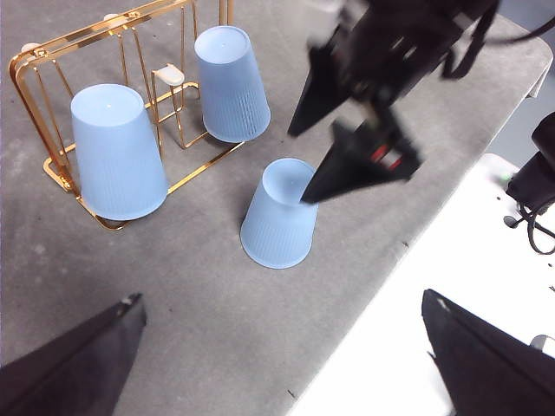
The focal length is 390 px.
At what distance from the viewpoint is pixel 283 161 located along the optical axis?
1.164 ft

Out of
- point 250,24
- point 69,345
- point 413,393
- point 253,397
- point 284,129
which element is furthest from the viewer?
point 250,24

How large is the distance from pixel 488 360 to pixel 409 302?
375 mm

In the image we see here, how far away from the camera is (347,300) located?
43.1cm

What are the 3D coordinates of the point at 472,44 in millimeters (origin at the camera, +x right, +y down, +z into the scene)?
(134, -116, 281)

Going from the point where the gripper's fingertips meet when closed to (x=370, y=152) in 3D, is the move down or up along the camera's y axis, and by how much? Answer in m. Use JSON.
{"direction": "up", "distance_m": 0.069}

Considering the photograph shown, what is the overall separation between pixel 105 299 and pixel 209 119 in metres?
0.22

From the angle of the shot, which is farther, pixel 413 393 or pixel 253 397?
pixel 413 393

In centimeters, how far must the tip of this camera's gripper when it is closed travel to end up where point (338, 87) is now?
23.1

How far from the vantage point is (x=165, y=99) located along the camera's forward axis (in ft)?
1.80

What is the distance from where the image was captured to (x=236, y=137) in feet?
1.55

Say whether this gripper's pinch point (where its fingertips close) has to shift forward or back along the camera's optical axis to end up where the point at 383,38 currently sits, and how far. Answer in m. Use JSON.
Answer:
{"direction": "forward", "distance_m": 0.126}

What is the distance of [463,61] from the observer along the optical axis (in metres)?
0.30

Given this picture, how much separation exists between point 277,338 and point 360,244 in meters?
0.15

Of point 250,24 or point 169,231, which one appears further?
point 250,24

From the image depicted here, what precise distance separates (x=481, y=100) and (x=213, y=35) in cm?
47.7

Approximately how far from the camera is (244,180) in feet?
1.63

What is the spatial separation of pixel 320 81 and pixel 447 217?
0.30m

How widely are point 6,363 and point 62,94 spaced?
34.4 centimetres

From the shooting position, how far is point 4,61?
1.783 feet

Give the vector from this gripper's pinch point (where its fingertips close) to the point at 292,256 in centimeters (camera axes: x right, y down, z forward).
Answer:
(0.8, 2.1, 29.0)

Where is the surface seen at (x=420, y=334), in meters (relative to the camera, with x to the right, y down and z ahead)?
(0.146, 0.135, 0.424)

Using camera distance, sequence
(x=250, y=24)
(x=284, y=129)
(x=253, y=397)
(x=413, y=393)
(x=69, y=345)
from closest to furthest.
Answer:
(x=69, y=345)
(x=253, y=397)
(x=413, y=393)
(x=284, y=129)
(x=250, y=24)

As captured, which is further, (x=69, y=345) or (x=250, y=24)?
(x=250, y=24)

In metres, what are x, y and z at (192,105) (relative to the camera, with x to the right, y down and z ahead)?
(-0.128, -0.145, 0.555)

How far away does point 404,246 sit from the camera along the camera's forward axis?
0.48 meters

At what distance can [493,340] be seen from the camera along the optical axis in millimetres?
88
